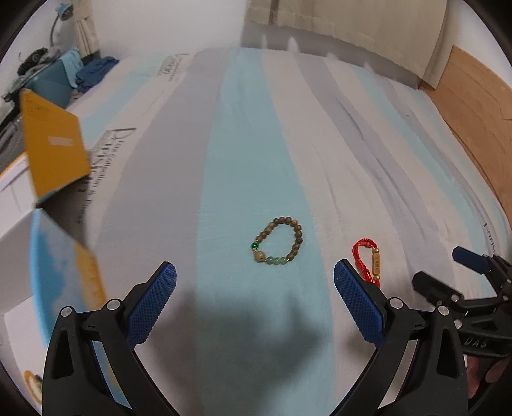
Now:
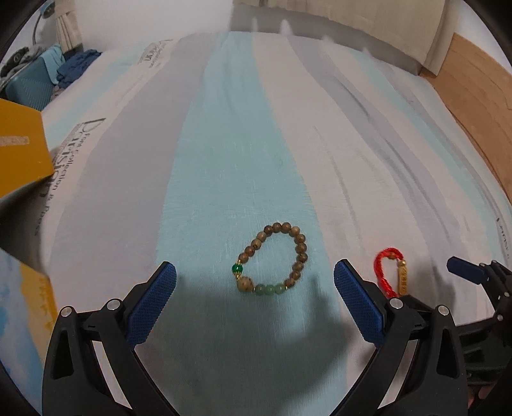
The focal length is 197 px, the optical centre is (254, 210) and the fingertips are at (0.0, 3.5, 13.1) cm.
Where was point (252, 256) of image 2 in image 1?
[265, 238]
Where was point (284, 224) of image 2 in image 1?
[287, 218]
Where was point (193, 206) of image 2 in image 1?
[222, 205]
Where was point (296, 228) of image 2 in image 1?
[295, 220]
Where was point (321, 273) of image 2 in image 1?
[312, 251]
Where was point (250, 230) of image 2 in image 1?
[263, 223]
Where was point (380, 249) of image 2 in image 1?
[358, 239]
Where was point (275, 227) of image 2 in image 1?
[281, 219]
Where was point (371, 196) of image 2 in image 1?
[354, 201]
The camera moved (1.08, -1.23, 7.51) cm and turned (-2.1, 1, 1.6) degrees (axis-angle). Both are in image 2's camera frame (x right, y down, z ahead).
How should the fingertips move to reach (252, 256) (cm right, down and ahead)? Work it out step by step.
Same point in image 1: (265, 238)
Lens distortion: small
Without the rotation = (265, 238) rotated by (2.1, -1, -1.6) degrees = (262, 230)
Disparity in y = 230 - 256 = -26 px
Pixels from centre = 230 - 210 = 20 px
Depth = (focal length * move down - pixels from centre * move ahead) / disparity = (197 * (-1.23) - 20 * 7.51) / (-26) = (-242.31 - 150.2) / (-26) = -392.51 / (-26) = 15.1 cm
Right of the camera = (x - centre x) * depth / focal length = (252 - 254) * 15.1 / 197 = -0.2 cm
Down from the camera = (y - centre y) * depth / focal length = (256 - 210) * 15.1 / 197 = 3.5 cm
Offset = (right, down, depth) - fingertips = (-0.2, 3.5, 15.1) - (0.0, 3.5, 13.1) = (-0.2, 0.0, 2.0) cm
Between the fingers? no
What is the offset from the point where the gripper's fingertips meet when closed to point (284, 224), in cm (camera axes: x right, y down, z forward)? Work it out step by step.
Same point in image 1: (287, 218)
Lens distortion: small
Without the rotation = (287, 218) rotated by (2.1, -1, -1.6) degrees = (284, 210)
Disparity in y = 210 - 224 = -14 px
Pixels from centre = 210 - 210 = 0 px
Depth = (focal length * move down - pixels from centre * move ahead) / disparity = (197 * (-1.23) - 0 * 7.51) / (-14) = (-242.31 - 0) / (-14) = -242.31 / (-14) = 17.3 cm
Right of the camera = (x - centre x) * depth / focal length = (284 - 254) * 17.3 / 197 = 2.6 cm
Down from the camera = (y - centre y) * depth / focal length = (224 - 210) * 17.3 / 197 = 1.2 cm
Offset = (right, down, depth) - fingertips = (2.6, 1.2, 17.3) - (0.0, 3.5, 13.1) = (2.6, -2.3, 4.2) cm
Between the fingers? no
